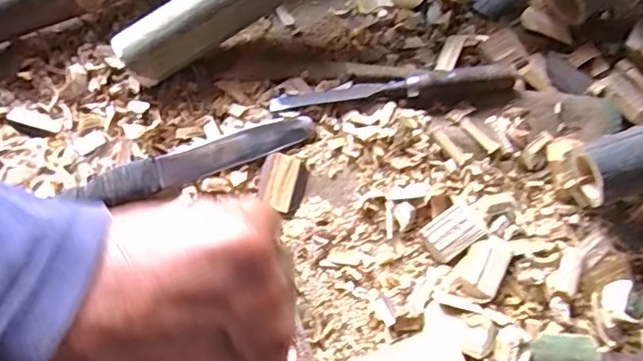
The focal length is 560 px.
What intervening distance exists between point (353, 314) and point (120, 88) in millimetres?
318

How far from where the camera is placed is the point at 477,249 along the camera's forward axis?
0.519 metres

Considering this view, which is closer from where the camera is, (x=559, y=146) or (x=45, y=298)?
(x=45, y=298)

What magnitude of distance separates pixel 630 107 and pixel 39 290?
57.1 cm

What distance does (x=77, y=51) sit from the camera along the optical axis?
560mm

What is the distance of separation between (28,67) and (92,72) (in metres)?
0.066

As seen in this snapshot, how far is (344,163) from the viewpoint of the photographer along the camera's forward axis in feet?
1.784

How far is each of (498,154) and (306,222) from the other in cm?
19.9

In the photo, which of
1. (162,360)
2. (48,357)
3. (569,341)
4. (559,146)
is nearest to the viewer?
(48,357)

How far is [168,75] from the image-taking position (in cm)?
54.7

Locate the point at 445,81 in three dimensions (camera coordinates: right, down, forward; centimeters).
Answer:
(12.2, -9.7, 54.7)

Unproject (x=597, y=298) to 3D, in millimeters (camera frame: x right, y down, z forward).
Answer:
(252, 107, 508)

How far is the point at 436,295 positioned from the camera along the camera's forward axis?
0.515m

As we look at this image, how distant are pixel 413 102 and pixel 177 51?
0.234 meters

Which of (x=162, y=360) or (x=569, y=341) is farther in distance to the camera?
(x=569, y=341)

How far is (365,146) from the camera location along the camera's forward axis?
0.545 meters

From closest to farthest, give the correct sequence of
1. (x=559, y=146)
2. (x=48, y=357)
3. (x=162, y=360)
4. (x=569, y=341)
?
(x=48, y=357), (x=162, y=360), (x=569, y=341), (x=559, y=146)

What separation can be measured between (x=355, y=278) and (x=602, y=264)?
0.230 meters

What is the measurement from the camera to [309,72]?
0.566 m

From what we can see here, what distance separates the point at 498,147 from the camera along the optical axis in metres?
0.541

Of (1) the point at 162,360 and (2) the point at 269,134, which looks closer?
(1) the point at 162,360

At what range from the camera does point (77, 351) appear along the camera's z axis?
0.185m

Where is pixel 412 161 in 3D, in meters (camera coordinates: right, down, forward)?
(0.088, -0.019, 0.543)
